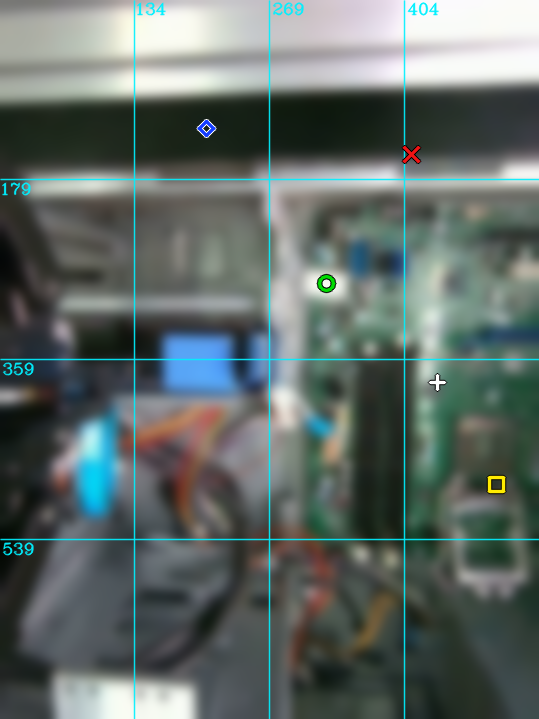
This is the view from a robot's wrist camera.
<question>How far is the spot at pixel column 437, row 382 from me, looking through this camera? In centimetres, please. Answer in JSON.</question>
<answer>{"estimate_cm": 29.5}</answer>
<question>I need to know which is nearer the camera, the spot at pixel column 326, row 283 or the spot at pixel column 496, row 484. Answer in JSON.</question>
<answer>{"estimate": "spot at pixel column 326, row 283"}</answer>
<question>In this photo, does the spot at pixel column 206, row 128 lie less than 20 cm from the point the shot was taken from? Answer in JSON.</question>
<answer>{"estimate": true}</answer>
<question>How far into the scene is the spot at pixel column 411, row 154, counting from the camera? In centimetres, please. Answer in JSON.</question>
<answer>{"estimate_cm": 13.2}</answer>
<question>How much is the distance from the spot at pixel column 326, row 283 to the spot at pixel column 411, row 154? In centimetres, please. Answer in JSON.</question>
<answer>{"estimate_cm": 10.5}</answer>
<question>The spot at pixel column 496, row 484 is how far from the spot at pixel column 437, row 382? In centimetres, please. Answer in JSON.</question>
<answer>{"estimate_cm": 8.4}</answer>
